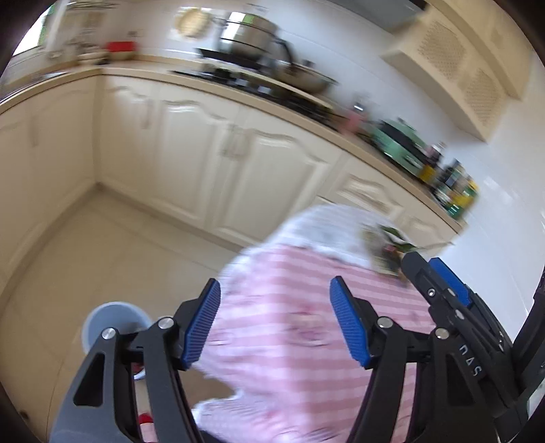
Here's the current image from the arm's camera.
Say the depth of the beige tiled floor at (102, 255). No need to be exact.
0.79 m
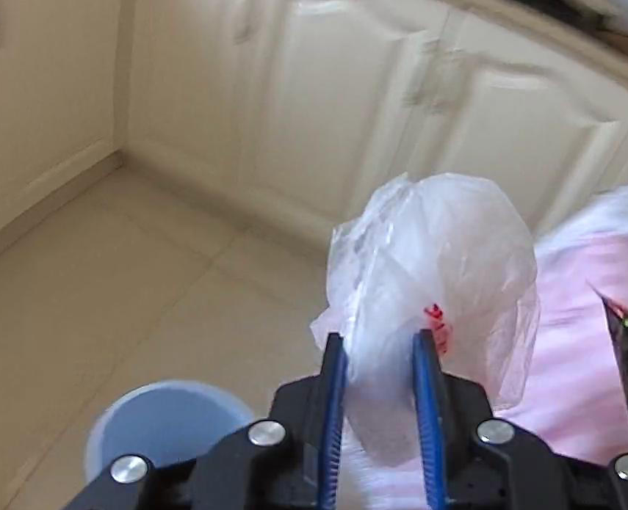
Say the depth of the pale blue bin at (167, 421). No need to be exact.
0.66 m
